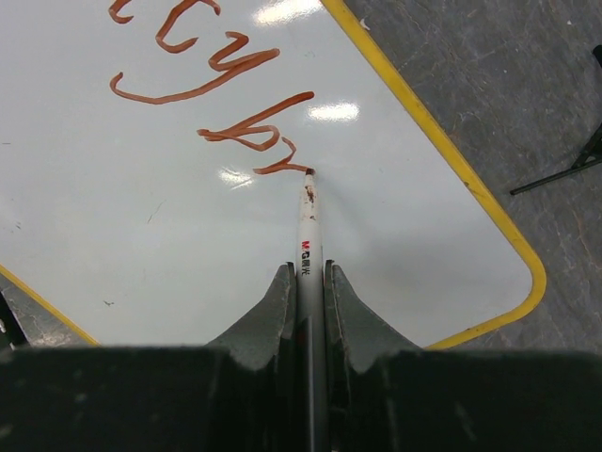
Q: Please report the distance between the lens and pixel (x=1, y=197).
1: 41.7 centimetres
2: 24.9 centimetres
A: 2
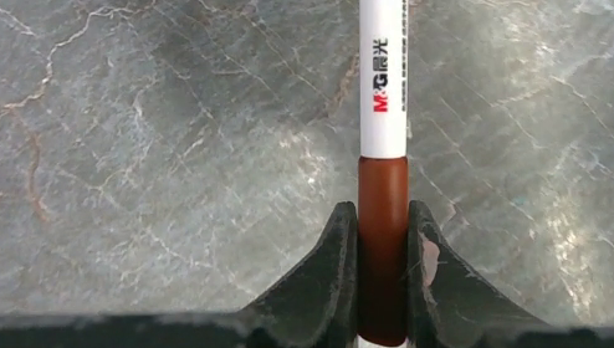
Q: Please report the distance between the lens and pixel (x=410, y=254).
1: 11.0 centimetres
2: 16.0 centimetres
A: 1
